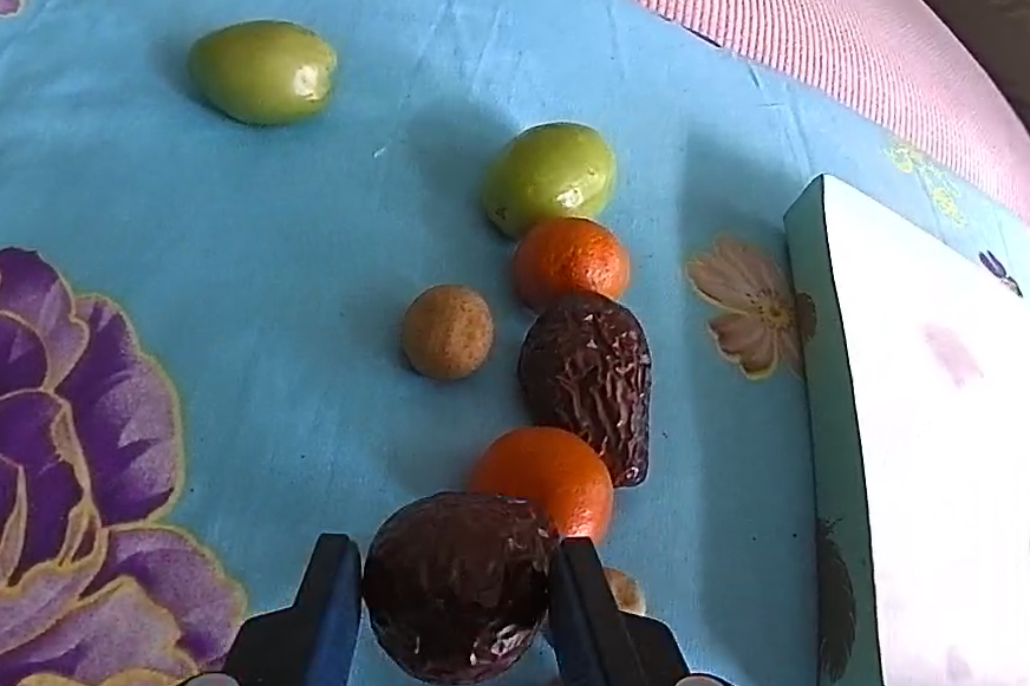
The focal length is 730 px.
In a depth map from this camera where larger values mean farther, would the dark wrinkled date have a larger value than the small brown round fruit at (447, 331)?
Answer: No.
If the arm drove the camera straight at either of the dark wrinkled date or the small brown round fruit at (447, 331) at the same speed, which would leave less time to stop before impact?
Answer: The dark wrinkled date.
